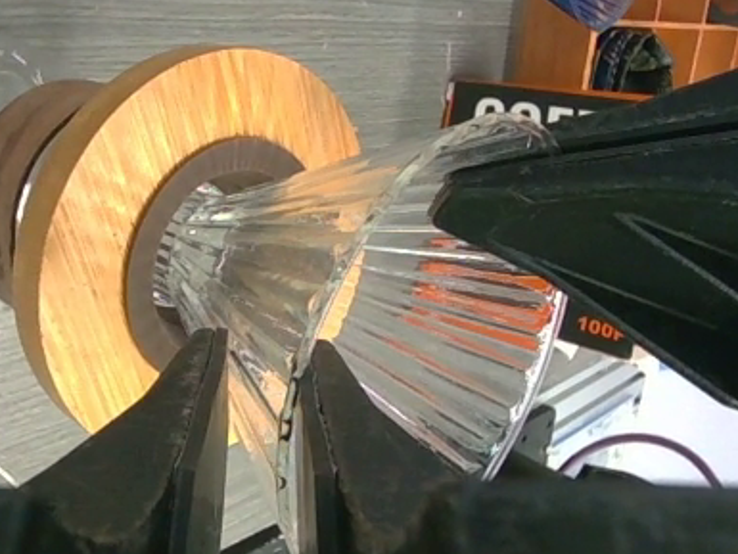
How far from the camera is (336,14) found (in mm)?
405

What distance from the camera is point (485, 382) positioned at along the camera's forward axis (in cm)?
19.8

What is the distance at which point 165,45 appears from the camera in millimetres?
331

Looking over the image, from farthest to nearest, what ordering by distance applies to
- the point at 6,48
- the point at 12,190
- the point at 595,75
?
the point at 595,75 > the point at 6,48 > the point at 12,190

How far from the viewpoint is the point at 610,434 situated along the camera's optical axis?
86.4 centimetres

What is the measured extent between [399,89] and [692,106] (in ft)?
1.006

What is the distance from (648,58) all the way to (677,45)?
4.58 inches

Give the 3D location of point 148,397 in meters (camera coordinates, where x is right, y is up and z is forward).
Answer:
(-0.029, -0.016, 0.105)

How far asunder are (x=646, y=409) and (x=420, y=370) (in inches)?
30.06

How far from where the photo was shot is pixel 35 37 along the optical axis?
28.7cm

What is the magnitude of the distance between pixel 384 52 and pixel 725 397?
303mm

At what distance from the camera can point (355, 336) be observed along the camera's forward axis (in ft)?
0.681

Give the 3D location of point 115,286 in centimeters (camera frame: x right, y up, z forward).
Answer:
(-5.3, -0.2, 16.8)

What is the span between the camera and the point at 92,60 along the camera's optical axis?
0.308 meters

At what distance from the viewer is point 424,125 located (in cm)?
48.7

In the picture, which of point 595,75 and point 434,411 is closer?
point 434,411

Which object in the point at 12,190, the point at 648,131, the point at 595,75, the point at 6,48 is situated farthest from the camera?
the point at 595,75

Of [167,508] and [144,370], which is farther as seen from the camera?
[144,370]

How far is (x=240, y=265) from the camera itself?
15.8 centimetres

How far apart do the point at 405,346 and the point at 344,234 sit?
71 millimetres

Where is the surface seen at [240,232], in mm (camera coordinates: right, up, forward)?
(-26, 9, 163)

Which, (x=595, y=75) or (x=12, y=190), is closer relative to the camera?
(x=12, y=190)

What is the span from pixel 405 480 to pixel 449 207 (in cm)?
10.1
